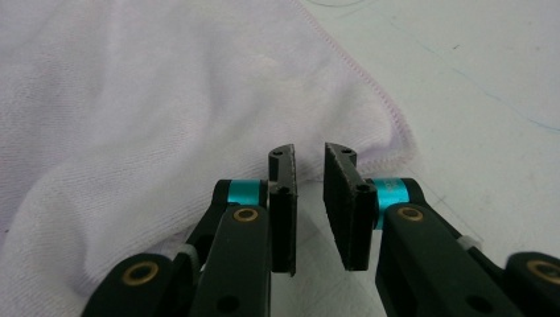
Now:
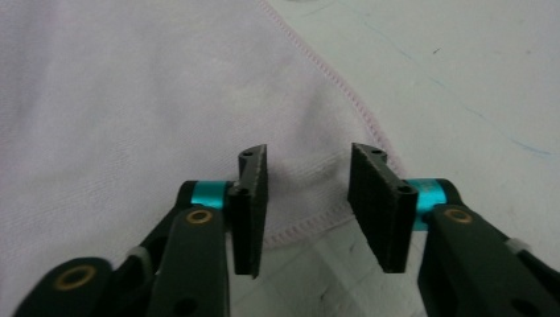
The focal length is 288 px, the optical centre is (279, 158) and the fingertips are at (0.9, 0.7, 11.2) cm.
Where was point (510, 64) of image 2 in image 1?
[522, 57]
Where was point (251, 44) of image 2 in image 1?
[293, 45]
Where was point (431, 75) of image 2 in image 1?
[452, 66]
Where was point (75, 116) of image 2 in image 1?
[140, 98]
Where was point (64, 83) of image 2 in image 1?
[130, 71]
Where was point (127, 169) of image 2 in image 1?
[185, 144]
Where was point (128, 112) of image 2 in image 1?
[187, 97]
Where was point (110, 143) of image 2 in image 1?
[172, 120]
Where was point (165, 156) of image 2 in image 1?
[217, 135]
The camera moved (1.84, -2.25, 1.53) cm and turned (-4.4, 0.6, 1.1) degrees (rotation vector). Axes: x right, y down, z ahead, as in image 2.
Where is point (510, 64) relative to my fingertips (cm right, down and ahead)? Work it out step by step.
Match in image 1: (522, 57)
Lens distortion: small
Corrected for the turn = (522, 57) rotated by (4.4, -0.6, -1.1) degrees = (522, 28)
Parallax in y = 28 - 64 = -36 px
Pixels from centre = 28 - 158 = -130 px
Depth = (focal length · move down - pixels from centre · move ahead) / parallax = (288 · (-2.25) - (-130) · 1.53) / (-36) = (-648 - (-198.9)) / (-36) = -449.1 / (-36) = 12.5 cm
Right of the camera = (x - centre x) · depth / focal length = (510 - 279) · 12.5 / 288 = 10.0 cm
Down from the camera = (y - centre y) · depth / focal length = (64 - 158) · 12.5 / 288 = -4.1 cm
Offset = (right, down, depth) - fingertips = (10.0, -4.1, 12.5) - (0.9, 0.7, 11.2) = (9.1, -4.8, 1.3) cm
Is that point where the fingertips would close? no
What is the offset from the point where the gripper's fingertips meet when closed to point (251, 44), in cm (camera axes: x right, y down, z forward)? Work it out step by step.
Match in image 1: (293, 45)
Lens distortion: small
Corrected for the turn = (293, 45) rotated by (4.4, -0.6, -1.1) degrees = (288, 18)
Parallax in x = 288 - 251 = 37 px
Pixels from centre = 288 - 279 = 9 px
Depth = (focal length · move right - pixels from centre · move ahead) / parallax = (288 · 1.84 - 9 · 1.53) / 37 = (529.92 - 13.77) / 37 = 516.15 / 37 = 13.9 cm
Right of the camera = (x - centre x) · depth / focal length = (251 - 279) · 13.9 / 288 = -1.4 cm
Down from the camera = (y - centre y) · depth / focal length = (44 - 158) · 13.9 / 288 = -5.5 cm
Offset = (right, down, depth) - fingertips = (-1.4, -5.5, 13.9) - (0.9, 0.7, 11.2) = (-2.3, -6.2, 2.7) cm
Is that point where the fingertips would close? no
